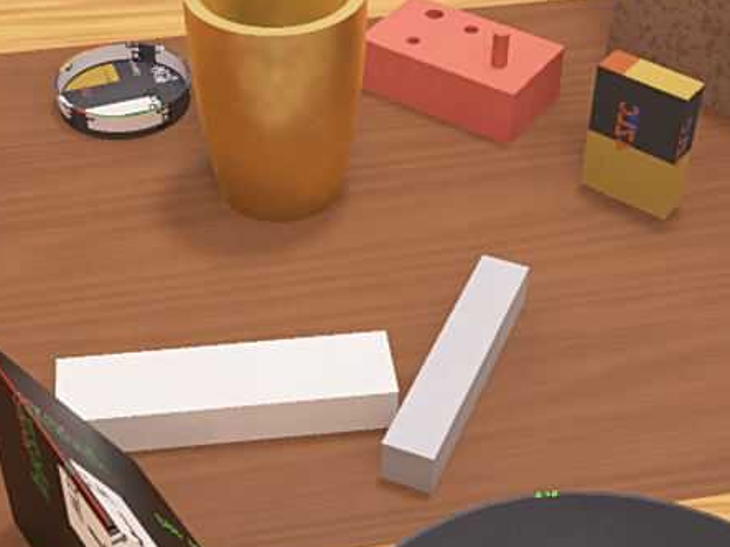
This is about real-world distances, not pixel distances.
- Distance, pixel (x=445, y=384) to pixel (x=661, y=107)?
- 12.6 cm.
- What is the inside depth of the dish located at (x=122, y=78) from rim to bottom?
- 0.8 cm.
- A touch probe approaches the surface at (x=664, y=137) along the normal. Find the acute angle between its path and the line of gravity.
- 90 deg.
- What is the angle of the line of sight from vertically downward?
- 48 deg.
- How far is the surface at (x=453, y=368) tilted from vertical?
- 90 deg.
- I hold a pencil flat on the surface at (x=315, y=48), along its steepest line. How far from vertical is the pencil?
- 1 deg.
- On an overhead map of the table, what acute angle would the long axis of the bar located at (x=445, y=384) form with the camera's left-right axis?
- 68 deg.
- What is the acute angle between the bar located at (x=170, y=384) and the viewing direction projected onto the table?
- 81 deg.
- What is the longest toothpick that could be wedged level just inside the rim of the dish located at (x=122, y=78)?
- 4.9 cm.
